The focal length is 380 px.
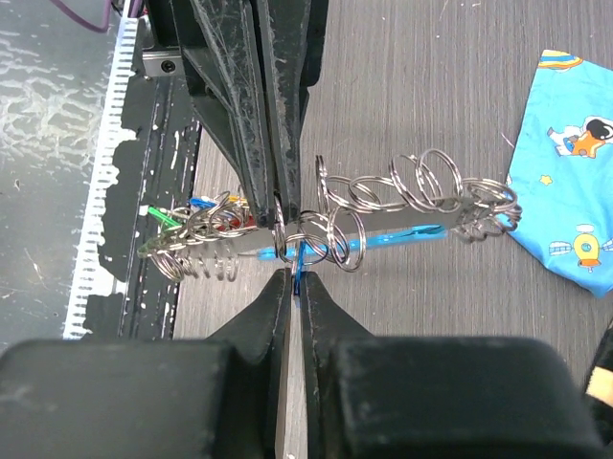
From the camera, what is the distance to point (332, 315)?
9.6cm

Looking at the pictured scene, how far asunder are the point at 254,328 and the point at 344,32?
0.49 meters

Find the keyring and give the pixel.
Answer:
[428,198]

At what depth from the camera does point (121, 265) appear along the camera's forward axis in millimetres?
447

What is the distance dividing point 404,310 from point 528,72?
13.10 inches

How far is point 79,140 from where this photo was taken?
475 millimetres

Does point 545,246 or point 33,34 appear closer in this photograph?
point 545,246

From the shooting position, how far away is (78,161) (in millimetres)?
471

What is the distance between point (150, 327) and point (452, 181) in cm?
39.3

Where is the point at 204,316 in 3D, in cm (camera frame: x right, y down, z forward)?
(-11.2, 9.6, 43.4)

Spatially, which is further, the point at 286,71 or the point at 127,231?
the point at 127,231

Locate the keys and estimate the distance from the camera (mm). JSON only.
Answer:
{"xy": [215, 215], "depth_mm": 154}

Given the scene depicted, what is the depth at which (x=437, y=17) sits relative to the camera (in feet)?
1.57

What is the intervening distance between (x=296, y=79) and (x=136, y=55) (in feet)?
1.53

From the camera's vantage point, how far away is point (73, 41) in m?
0.50

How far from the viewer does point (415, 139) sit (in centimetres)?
45.5

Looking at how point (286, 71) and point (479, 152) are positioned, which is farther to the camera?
point (479, 152)

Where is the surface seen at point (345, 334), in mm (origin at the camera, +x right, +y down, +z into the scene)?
(10, 23, 84)

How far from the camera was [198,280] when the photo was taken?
441 millimetres
